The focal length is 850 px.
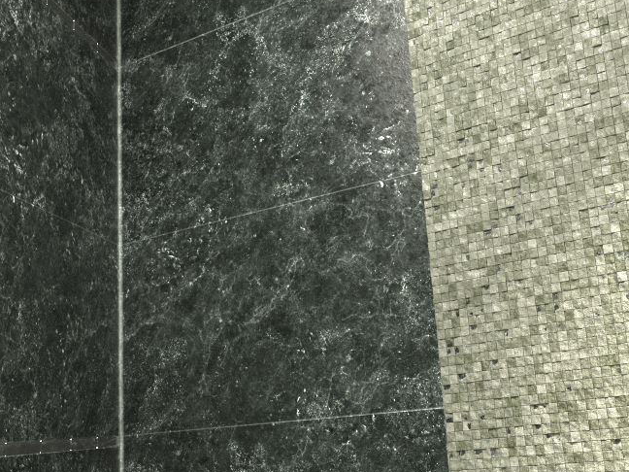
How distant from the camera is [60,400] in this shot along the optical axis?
7.07ft

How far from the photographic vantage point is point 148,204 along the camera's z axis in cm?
254

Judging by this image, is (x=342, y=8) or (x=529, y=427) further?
(x=342, y=8)

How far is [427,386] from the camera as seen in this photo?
1.90 m

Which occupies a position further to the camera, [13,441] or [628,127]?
[13,441]

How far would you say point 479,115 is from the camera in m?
1.91

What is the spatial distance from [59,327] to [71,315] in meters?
0.07

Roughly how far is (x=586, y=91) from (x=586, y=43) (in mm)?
109

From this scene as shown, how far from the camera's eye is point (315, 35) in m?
2.25

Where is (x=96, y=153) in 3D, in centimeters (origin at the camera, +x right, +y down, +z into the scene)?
(-61, -23, 250)

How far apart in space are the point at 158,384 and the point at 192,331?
7.3 inches

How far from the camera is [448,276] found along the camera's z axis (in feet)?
6.24

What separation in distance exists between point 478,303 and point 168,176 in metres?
1.07

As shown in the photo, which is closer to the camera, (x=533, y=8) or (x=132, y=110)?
(x=533, y=8)

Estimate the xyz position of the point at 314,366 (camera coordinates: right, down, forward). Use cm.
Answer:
(0, 32, 210)

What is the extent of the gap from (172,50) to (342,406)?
47.4 inches

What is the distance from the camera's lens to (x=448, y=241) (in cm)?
191

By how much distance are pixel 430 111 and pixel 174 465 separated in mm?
1166

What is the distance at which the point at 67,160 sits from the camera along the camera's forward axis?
2.31 meters

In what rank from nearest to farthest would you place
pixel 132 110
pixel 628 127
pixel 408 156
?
pixel 628 127 → pixel 408 156 → pixel 132 110

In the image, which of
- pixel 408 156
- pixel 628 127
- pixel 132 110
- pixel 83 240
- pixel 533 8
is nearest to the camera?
pixel 628 127

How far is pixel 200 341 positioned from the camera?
92.1 inches

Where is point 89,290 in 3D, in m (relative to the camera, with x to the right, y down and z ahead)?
(-0.60, 0.15, 2.37)
